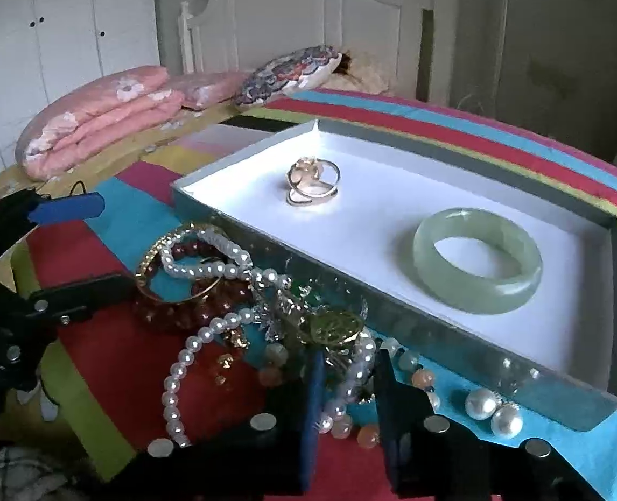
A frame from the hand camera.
[request] Depth to the gold pendant located at (335, 329), please. Measure in metres. Leave out the unit.
[reply] 0.123
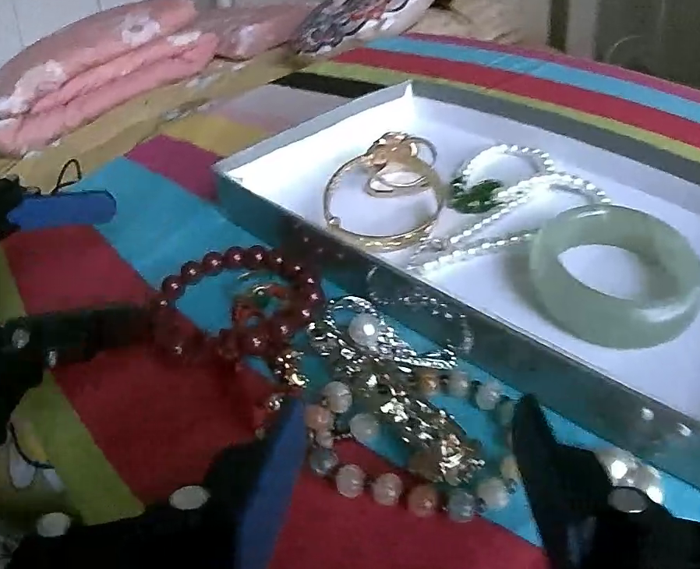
[request] Depth to point (349, 199), please. Measure in metres. Leave out the unit.
[reply] 0.266
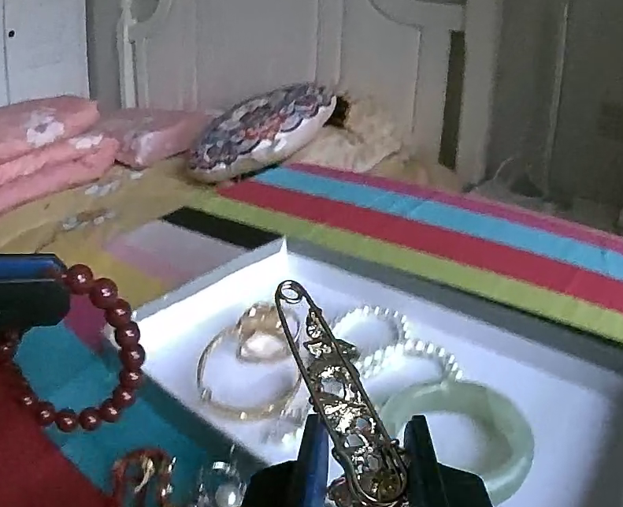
[request] Depth to the gold brooch pin located at (345, 414), please. Measure in metres. Leave out the unit.
[reply] 0.118
